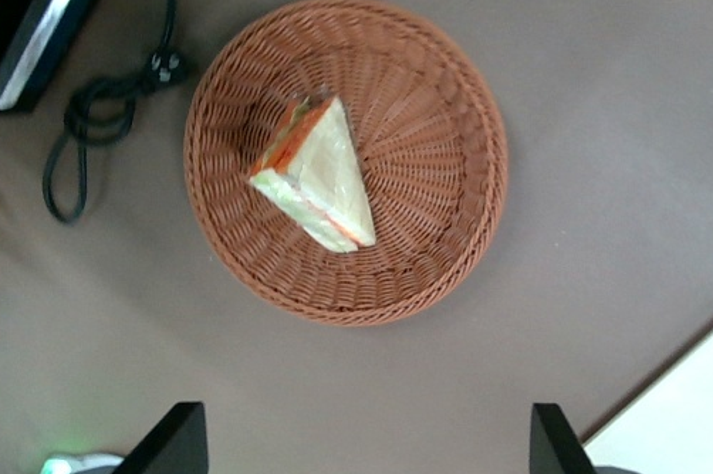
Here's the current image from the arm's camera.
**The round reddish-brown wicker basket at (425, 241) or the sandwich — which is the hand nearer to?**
the sandwich

